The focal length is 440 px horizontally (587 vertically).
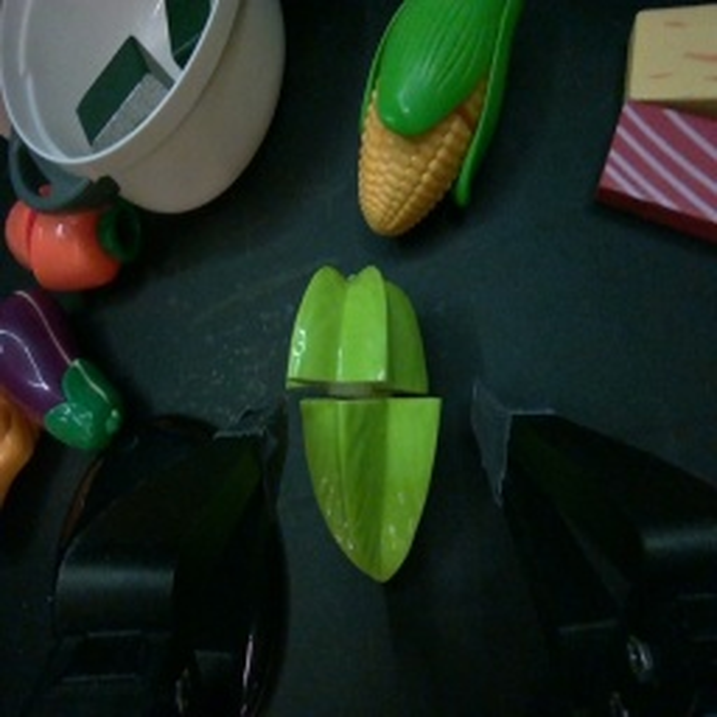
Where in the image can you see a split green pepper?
(359,421)

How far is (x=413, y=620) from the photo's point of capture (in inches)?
6.55

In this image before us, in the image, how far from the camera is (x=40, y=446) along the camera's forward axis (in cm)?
24.3

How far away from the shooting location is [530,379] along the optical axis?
0.163 metres

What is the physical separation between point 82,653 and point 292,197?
168 mm

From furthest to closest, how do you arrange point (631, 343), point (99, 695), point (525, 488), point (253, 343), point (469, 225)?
point (253, 343) → point (469, 225) → point (631, 343) → point (525, 488) → point (99, 695)

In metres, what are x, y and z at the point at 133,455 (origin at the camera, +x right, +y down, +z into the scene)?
(-0.110, 0.036, 0.211)

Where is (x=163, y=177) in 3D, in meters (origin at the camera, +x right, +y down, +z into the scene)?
(-0.086, -0.058, 0.191)

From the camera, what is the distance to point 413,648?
0.165m

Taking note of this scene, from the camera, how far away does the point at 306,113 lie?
21.3 cm

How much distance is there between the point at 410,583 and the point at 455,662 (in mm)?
26

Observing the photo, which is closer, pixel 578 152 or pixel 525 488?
pixel 525 488

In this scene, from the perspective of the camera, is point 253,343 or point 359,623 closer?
point 359,623

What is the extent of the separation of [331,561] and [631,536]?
0.128m

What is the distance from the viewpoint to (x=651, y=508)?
0.074 metres

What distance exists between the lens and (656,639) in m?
0.068

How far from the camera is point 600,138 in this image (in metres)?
0.165

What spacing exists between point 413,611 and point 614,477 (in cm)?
10.4
